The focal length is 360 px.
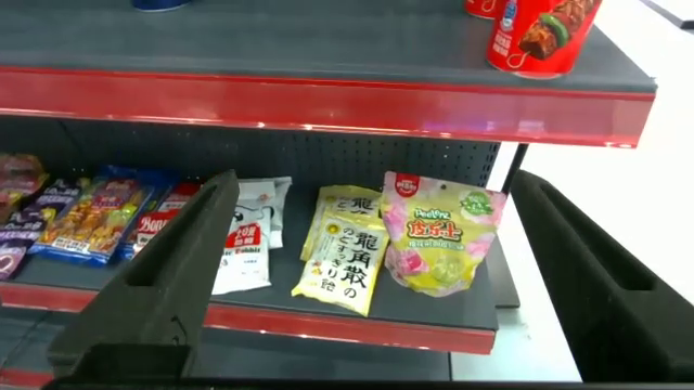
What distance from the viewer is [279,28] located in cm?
35.0

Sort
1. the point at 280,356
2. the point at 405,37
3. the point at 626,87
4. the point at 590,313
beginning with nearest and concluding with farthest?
1. the point at 590,313
2. the point at 626,87
3. the point at 405,37
4. the point at 280,356

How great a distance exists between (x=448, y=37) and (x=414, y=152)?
1.268ft

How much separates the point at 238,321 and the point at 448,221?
1.261 feet

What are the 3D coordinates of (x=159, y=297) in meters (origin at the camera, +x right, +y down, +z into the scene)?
(-0.040, 0.021, 0.076)

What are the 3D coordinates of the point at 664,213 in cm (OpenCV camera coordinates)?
(121.5, 6.1, 138.4)

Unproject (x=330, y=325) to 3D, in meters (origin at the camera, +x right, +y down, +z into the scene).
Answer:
(-0.030, 0.211, 0.589)

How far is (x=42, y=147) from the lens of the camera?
0.803 meters

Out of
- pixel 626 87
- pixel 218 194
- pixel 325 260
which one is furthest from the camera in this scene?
pixel 325 260

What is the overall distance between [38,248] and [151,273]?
0.777 m

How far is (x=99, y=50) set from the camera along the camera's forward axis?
31.4 cm

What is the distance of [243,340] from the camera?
3.118 ft

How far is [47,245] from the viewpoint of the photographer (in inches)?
25.71

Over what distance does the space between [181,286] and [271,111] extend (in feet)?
0.715

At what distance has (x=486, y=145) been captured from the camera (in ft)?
2.204

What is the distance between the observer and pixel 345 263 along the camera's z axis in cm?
62.1

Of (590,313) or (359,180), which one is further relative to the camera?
(359,180)

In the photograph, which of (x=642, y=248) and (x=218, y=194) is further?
(x=642, y=248)

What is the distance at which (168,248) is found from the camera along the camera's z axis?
0.296ft

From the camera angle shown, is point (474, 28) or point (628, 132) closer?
point (628, 132)

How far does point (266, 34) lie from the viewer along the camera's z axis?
0.337 meters

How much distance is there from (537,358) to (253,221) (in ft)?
2.953

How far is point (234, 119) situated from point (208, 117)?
2.2cm
